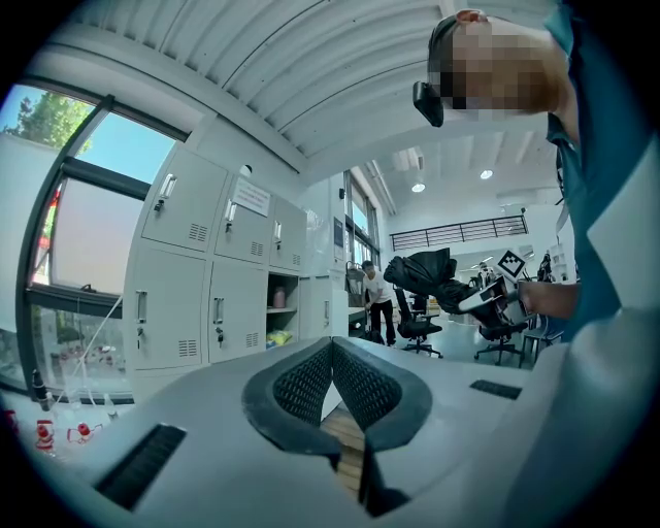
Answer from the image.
Operator: How far back from the lens is the spot at (324, 118)?
Options: 1.27 m | 0.76 m
Robot: 1.27 m
Operator: How far back from the lens is the spot at (467, 240)?
Options: 2.56 m | 1.30 m | 0.66 m | 5.03 m
Robot: 5.03 m
Operator: How far back from the lens is the spot at (424, 265)?
Options: 0.18 m | 0.36 m
Robot: 0.36 m
Operator: How far back from the lens is the spot at (409, 333)?
Options: 2.03 m | 3.18 m | 4.98 m | 7.79 m
Robot: 2.03 m
Operator: How far back from the lens is the spot at (382, 251)?
Options: 11.26 m | 21.02 m | 39.25 m | 6.03 m
Robot: 6.03 m
Operator: How far back from the lens is the spot at (235, 197)?
Options: 0.68 m | 0.42 m
Robot: 0.68 m
Operator: Give an estimate of the distance between the spot at (235, 197) and the spot at (424, 265).
Options: 0.85 m | 1.60 m
Robot: 0.85 m
